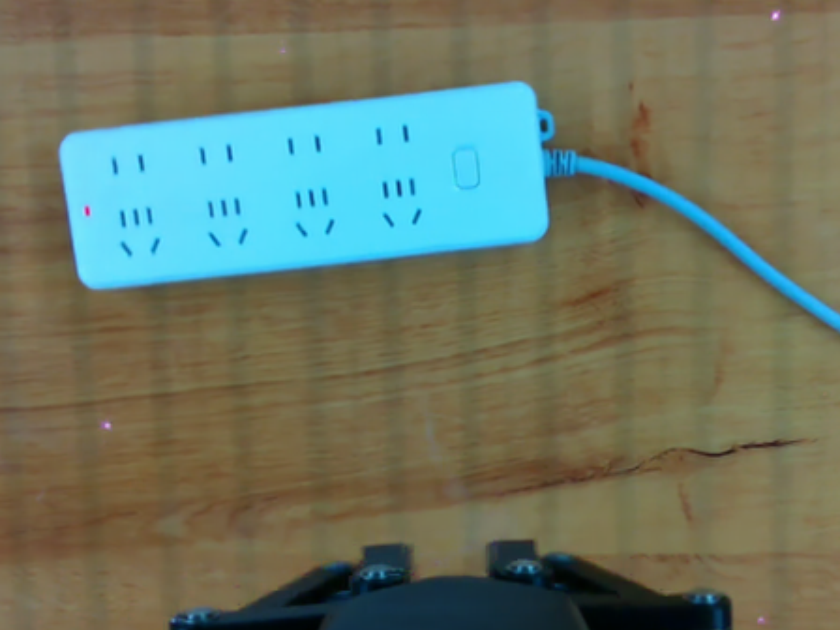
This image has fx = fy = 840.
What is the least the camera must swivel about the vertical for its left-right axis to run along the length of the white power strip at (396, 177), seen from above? 7°
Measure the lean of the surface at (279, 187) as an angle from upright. 89°
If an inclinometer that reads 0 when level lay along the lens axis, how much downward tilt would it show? 86°
